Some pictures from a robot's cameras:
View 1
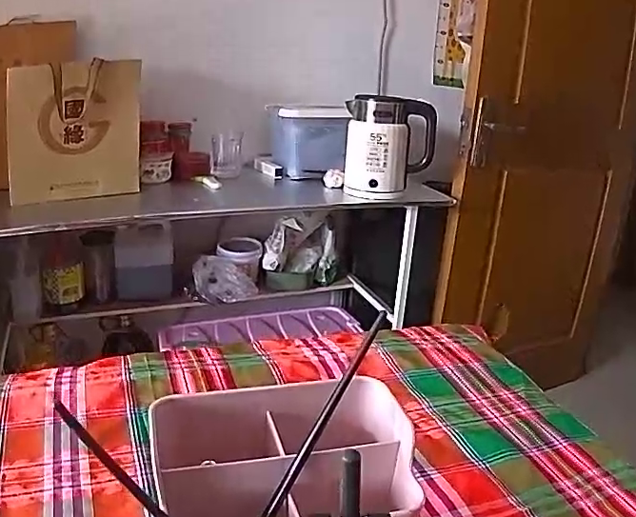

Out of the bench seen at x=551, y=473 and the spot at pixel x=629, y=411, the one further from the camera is the spot at pixel x=629, y=411.
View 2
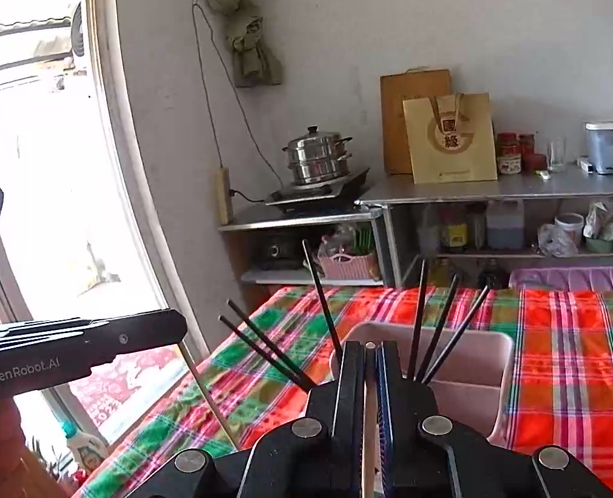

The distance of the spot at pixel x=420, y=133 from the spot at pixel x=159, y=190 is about 1.00 m.
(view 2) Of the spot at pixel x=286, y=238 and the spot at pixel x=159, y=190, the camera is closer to the spot at pixel x=159, y=190.
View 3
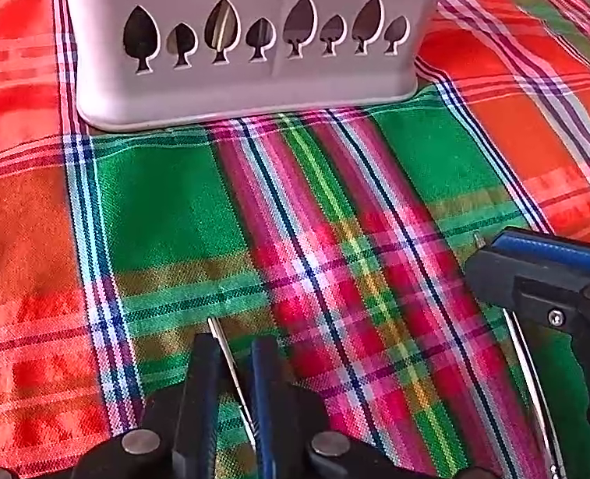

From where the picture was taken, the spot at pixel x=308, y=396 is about 0.10 m away.
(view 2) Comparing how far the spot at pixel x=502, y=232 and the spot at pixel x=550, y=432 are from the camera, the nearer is the spot at pixel x=550, y=432.
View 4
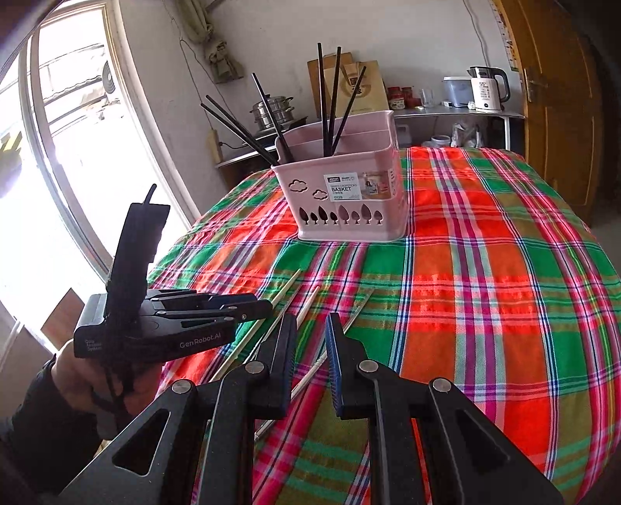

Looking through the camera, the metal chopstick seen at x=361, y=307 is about 0.21 m away.
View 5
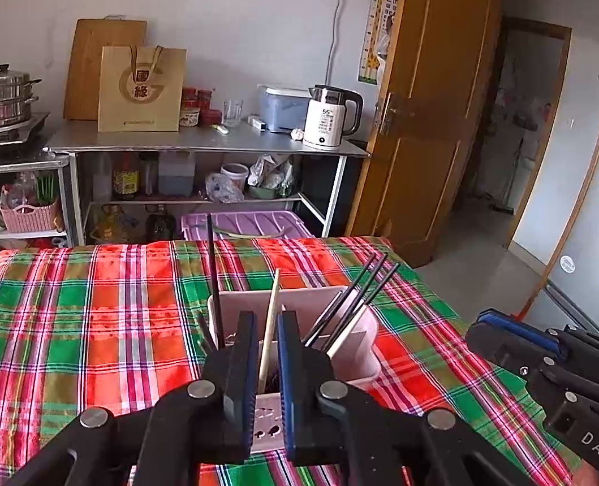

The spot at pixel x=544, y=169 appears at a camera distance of 2.30 m.
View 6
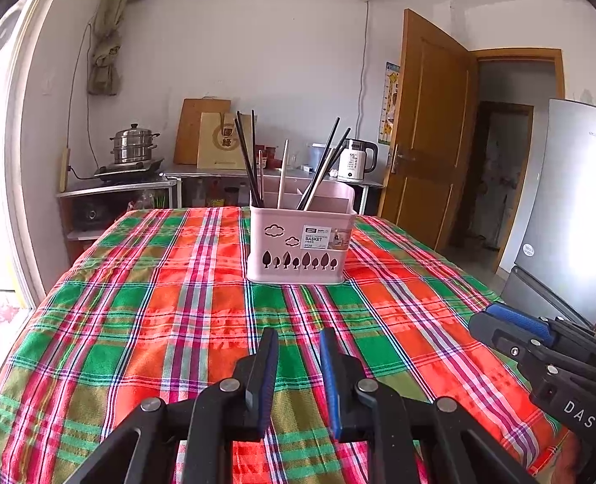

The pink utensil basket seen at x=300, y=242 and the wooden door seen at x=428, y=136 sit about 1.52 m from each other.
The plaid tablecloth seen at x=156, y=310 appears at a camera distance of 0.28 m.
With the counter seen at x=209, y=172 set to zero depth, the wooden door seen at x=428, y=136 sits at 0.20 m.
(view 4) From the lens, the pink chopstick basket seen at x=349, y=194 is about 0.26 m away.
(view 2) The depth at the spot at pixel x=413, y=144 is 1.28 m.
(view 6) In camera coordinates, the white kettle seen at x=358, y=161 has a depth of 1.36 m.
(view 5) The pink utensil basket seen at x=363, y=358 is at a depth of 0.33 m.
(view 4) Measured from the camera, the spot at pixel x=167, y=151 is 1.12 m away.
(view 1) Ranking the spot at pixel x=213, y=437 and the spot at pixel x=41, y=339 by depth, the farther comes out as the spot at pixel x=41, y=339.
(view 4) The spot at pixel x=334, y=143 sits 0.26 m from the camera.
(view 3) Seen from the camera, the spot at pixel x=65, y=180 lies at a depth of 0.15 m.
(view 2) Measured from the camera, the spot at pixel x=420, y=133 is 1.25 m away.
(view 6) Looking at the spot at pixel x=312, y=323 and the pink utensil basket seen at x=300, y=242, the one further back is the pink utensil basket seen at x=300, y=242.
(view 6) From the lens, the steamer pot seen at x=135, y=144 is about 1.14 m away.
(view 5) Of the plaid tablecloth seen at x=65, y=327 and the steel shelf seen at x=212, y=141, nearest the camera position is the plaid tablecloth.
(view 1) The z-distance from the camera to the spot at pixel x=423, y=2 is 1.73 m.
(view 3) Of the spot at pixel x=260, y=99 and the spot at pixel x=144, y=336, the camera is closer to the spot at pixel x=144, y=336.
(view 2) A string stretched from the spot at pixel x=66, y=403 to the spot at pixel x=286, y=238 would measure 1.14 m.
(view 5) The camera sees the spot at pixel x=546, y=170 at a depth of 2.29 m.
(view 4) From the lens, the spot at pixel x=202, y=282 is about 0.32 m away.
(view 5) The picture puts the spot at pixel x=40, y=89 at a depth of 1.06 m.
